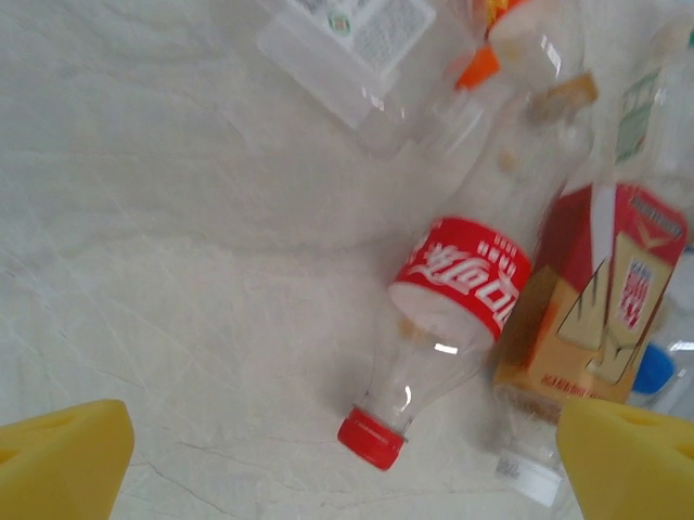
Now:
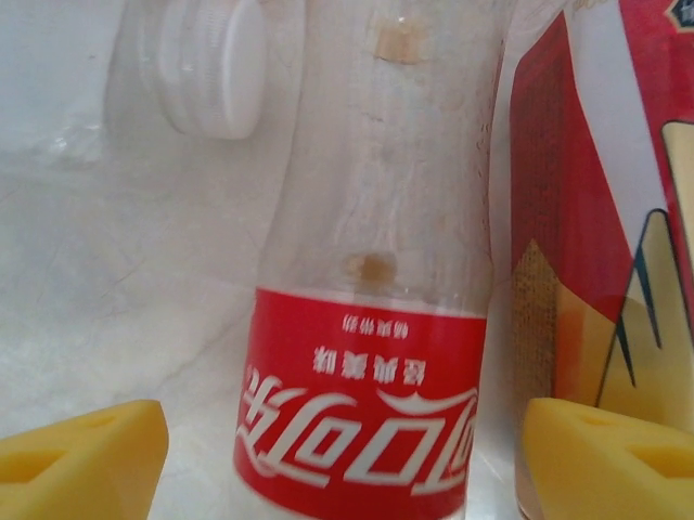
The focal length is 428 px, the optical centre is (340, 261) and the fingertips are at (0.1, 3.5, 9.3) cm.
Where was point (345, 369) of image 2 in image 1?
[490, 254]
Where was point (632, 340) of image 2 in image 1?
[584, 301]
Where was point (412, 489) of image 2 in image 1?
[494, 314]
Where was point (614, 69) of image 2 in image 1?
[606, 210]
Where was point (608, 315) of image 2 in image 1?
[577, 290]
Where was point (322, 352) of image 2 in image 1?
[482, 244]
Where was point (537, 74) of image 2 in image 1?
[568, 205]
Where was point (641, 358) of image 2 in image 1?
[585, 308]
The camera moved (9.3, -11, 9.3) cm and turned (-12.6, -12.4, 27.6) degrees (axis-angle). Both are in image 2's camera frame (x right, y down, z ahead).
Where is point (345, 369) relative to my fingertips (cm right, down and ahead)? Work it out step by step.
In image 1: (490, 254)
Lens distortion: small
Corrected for the turn = (490, 254) rotated by (12.6, 12.4, -27.6) degrees = (563, 50)
Parallax in y = 50 - 369 = -319 px
Pixels from centre = 50 - 261 = -211 px
Depth = (focal length * move down - pixels from centre * move ahead) / parallax = (428 * (-11) - (-211) * 9.3) / (-319) = (-4708 - (-1962.3)) / (-319) = -2745.7 / (-319) = 8.6 cm
Right of the camera = (x - centre x) * depth / focal length = (345 - 340) * 8.6 / 428 = 0.1 cm
Down from the camera = (y - centre y) * depth / focal length = (369 - 261) * 8.6 / 428 = 2.2 cm
Offset = (right, down, depth) - fingertips = (0.1, 2.2, 8.6) - (0.1, 3.5, 9.3) = (0.0, -1.3, -0.7) cm
If I closed now, would that point be between the fingertips? maybe
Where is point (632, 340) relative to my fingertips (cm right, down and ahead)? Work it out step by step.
In image 1: (584, 301)
Lens distortion: small
Corrected for the turn = (584, 301) rotated by (12.6, 12.4, -27.6) degrees = (700, 40)
Parallax in y = 40 - 340 = -300 px
Pixels from centre = 40 - 261 = -221 px
Depth = (focal length * move down - pixels from centre * move ahead) / parallax = (428 * (-11) - (-221) * 9.3) / (-300) = (-4708 - (-2055.3)) / (-300) = -2652.7 / (-300) = 8.8 cm
Right of the camera = (x - centre x) * depth / focal length = (632 - 340) * 8.8 / 428 = 6.0 cm
Down from the camera = (y - centre y) * depth / focal length = (340 - 261) * 8.8 / 428 = 1.6 cm
Offset = (right, down, depth) - fingertips = (6.0, 1.6, 8.8) - (0.1, 3.5, 9.3) = (5.9, -1.9, -0.5) cm
If I closed now, would that point be between the fingertips? no
